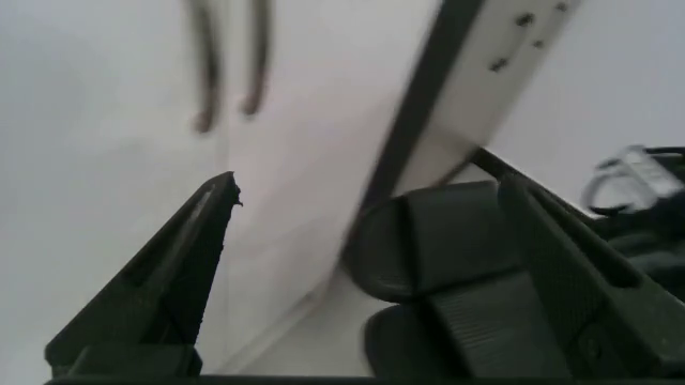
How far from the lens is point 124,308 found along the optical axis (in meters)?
0.072
